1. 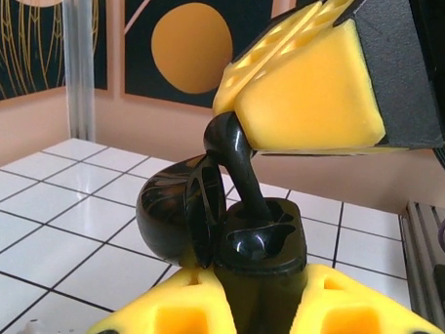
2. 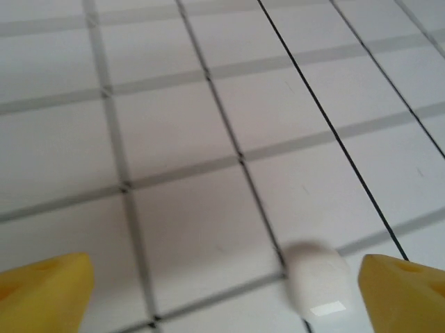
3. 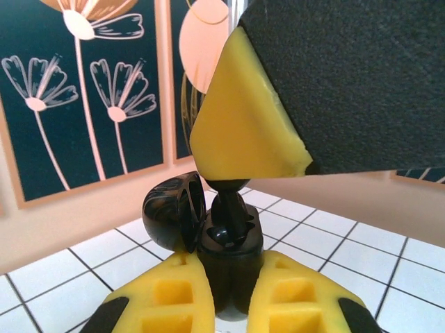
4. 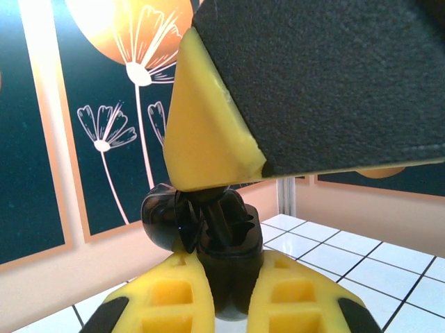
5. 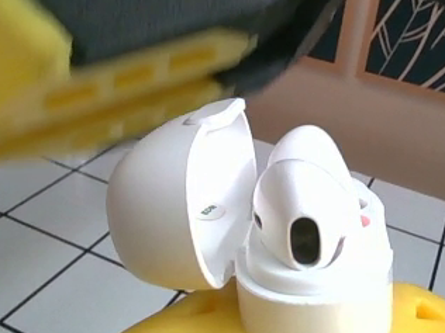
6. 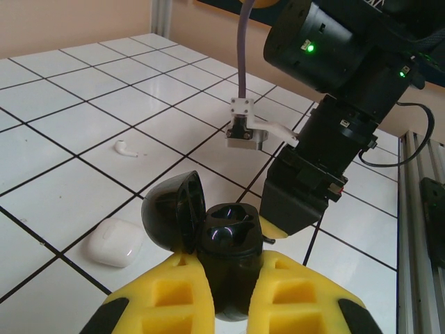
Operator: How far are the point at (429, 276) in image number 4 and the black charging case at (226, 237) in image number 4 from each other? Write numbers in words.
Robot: fifty-eight centimetres
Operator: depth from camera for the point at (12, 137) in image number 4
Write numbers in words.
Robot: forty-two centimetres
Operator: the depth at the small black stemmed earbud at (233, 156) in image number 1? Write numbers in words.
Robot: ten centimetres
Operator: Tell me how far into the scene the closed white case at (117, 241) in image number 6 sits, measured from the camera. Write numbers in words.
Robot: twenty-five centimetres
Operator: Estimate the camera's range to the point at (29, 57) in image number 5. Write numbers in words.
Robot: nine centimetres
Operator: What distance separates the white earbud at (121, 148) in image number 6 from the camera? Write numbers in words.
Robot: thirty-seven centimetres
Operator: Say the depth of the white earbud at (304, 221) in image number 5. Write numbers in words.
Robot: seven centimetres
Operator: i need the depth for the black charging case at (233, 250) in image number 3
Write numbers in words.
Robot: eight centimetres
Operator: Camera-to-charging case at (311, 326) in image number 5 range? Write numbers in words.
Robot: seven centimetres
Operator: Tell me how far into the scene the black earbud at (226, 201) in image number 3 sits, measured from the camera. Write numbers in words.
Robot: nine centimetres
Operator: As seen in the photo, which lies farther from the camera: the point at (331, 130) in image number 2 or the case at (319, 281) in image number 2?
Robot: the point at (331, 130) in image number 2
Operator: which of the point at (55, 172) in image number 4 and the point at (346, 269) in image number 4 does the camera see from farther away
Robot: the point at (346, 269) in image number 4
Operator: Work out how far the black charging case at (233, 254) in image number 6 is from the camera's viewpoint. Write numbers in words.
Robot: eight centimetres
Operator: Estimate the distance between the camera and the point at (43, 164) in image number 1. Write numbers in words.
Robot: seventy-four centimetres
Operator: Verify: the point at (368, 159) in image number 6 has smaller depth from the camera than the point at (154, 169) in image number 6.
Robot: no
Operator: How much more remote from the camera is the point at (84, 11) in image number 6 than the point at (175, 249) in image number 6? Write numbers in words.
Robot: fifty-two centimetres
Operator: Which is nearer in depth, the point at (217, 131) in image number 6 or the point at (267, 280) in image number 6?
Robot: the point at (267, 280) in image number 6
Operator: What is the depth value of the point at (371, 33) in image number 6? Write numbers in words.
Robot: twenty centimetres
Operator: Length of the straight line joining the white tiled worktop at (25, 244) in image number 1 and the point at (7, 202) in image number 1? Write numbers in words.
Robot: twelve centimetres
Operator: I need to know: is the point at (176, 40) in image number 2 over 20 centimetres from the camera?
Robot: yes
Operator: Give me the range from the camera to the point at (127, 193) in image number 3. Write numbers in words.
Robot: sixty-three centimetres
